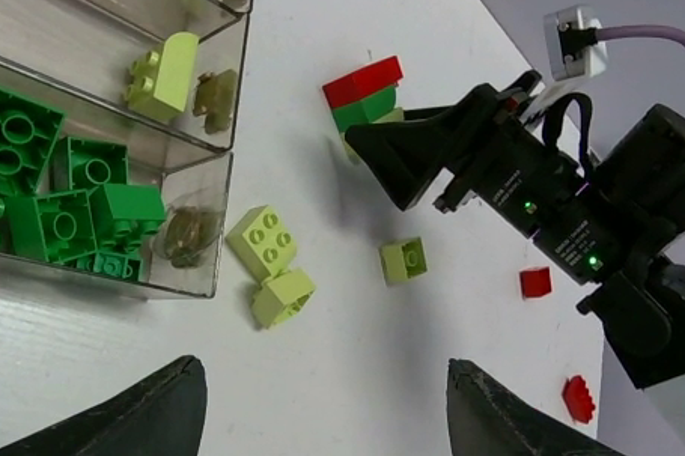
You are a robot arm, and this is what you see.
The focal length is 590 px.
If I tell you to grab whichever is farther right in the image, which do you take, the red lego near (381, 74) or the green brick near (258, 240)? the red lego
If you read the image row by row starting at the top edge, which of the green brick near (258, 240) or the red lego near (381, 74) comes up first? the red lego
Nudge the green brick near (258, 240) a little rightward in the picture: are the red lego near (381, 74) and the green brick near (258, 240) then further apart or closer together? closer together
